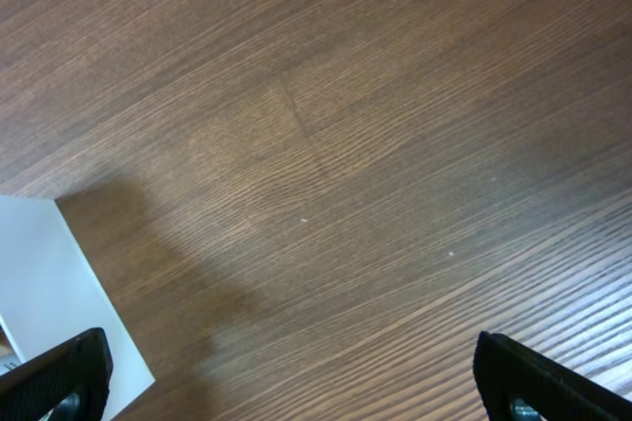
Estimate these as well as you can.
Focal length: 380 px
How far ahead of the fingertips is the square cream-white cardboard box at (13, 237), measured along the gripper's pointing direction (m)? 0.167
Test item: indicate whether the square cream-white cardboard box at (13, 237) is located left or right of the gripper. left
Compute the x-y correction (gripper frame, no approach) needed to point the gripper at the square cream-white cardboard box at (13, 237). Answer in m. 0.211 to the left / 0.062 down
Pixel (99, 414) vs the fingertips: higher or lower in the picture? lower
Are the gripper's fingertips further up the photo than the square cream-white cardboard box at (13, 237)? no
